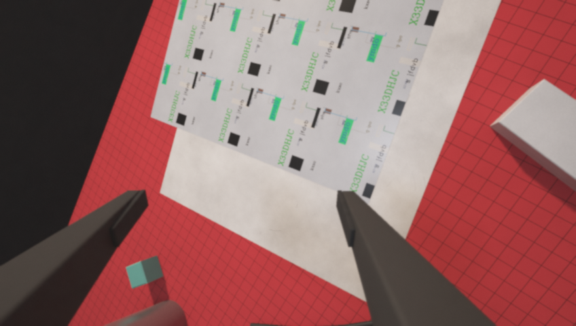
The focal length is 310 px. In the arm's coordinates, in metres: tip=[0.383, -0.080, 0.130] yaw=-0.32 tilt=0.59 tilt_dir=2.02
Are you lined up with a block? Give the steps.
Block: pixel (544, 129)
Going straight down, the gripper lands at: (330, 178)
Offset right in the picture ≈ 0.161 m
Offset up in the picture ≈ 0.042 m
Picture right, in the arm's axes = (cos(yaw), sin(yaw)) = (cos(-0.32), sin(-0.32)) = (0.949, -0.315)
Picture up, in the arm's axes = (-sin(yaw), cos(yaw)) = (0.315, 0.949)
Move = offset right * picture right + offset up * picture up = 0.161 * (0.949, -0.315) + 0.042 * (0.315, 0.949) = (0.166, -0.011) m
Goal = tip + move = (0.383, -0.080) + (0.166, -0.011) = (0.549, -0.091) m
Length of the move = sqrt(0.166^2 + (-0.011)^2) = 0.166 m
Lined up (within 0.02 m)? 0.166 >= 0.02, so no
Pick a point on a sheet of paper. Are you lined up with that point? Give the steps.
Sheet of paper: pixel (297, 81)
Going straight down, the gripper lands at: (330, 178)
Offset right in the picture ≈ -0.037 m
Offset up in the picture ≈ 0.100 m
Picture right, in the arm's axes = (cos(yaw), sin(yaw)) = (cos(-0.32), sin(-0.32)) = (0.949, -0.315)
Picture up, in the arm's axes = (-sin(yaw), cos(yaw)) = (0.315, 0.949)
Move = offset right * picture right + offset up * picture up = -0.037 * (0.949, -0.315) + 0.100 * (0.315, 0.949) = (-0.004, 0.107) m
Goal = tip + move = (0.383, -0.080) + (-0.004, 0.107) = (0.379, 0.027) m
Length of the move = sqrt((-0.004)^2 + 0.107^2) = 0.107 m
Lined up (within 0.02 m)? 0.107 >= 0.02, so no
